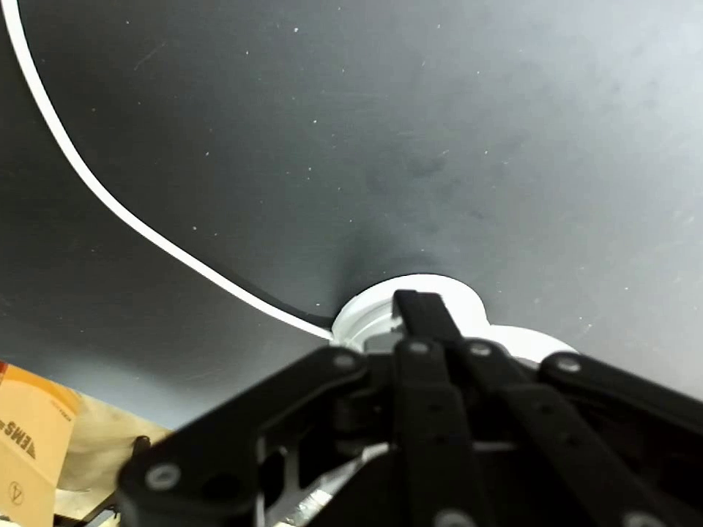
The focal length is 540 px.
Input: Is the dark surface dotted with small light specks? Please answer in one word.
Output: Yes
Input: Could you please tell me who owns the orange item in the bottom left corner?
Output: Sorry, the photo can't show that.
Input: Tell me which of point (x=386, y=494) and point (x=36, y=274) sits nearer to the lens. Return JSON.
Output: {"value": "point (x=386, y=494)"}
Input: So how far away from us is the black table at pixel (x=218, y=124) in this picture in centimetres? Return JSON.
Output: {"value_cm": 33.1}
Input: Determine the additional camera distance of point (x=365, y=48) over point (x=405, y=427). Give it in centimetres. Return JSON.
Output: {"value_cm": 22.4}
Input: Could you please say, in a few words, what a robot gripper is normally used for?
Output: Grasping and holding objects.
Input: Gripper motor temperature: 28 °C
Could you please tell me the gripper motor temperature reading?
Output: The gripper motor temperature reading is 28 °C.
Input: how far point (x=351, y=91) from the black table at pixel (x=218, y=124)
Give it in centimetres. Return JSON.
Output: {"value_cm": 8.5}
